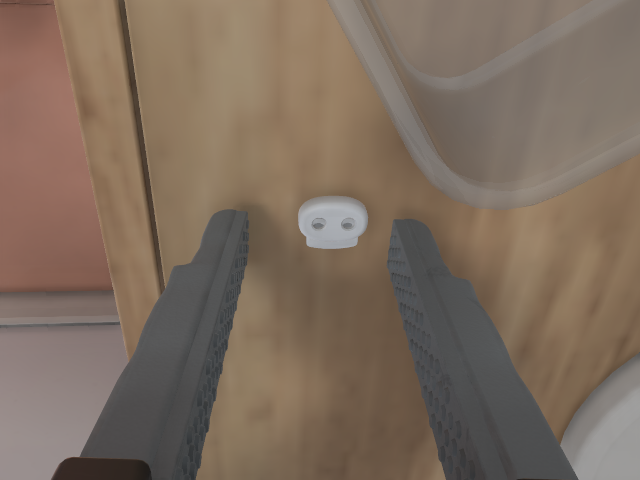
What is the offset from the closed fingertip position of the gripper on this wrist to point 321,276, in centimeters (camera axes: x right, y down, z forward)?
(0.1, 1.5, 3.4)

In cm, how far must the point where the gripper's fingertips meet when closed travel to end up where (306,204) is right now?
1.8

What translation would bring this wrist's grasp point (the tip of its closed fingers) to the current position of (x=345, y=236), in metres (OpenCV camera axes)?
(0.009, -0.001, 0.017)

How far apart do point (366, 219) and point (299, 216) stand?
0.076 ft

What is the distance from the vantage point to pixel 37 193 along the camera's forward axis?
3.374 feet

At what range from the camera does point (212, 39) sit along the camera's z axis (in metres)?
0.154

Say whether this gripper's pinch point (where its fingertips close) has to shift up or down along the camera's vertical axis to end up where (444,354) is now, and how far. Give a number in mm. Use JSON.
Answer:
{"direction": "down", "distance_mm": 23}

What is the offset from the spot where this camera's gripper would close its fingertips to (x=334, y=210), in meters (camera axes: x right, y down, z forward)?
(0.005, -0.010, 0.011)

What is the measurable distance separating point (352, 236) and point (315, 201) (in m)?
0.018

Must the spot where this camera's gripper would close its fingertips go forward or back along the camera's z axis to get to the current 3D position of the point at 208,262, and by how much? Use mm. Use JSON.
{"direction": "back", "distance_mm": 39}

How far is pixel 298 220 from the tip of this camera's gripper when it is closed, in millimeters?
18

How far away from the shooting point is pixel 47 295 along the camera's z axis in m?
1.139

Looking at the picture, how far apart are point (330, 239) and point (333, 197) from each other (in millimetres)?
15

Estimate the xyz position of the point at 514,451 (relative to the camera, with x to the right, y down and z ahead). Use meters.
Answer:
(0.030, 0.033, 0.081)

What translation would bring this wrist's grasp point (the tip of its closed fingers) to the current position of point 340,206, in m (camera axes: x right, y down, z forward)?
(0.007, -0.011, 0.010)

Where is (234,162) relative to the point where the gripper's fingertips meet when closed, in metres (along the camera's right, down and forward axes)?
(-0.028, -0.025, 0.006)

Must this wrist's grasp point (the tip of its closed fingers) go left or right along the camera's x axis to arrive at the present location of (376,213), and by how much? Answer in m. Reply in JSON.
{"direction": "right", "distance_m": 0.021}

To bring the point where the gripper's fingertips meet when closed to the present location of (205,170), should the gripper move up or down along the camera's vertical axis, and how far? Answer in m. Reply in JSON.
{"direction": "up", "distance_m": 0.023}

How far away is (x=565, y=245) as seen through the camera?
0.205 meters

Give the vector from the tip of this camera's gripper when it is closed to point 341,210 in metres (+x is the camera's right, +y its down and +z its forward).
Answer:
(0.008, -0.010, 0.011)
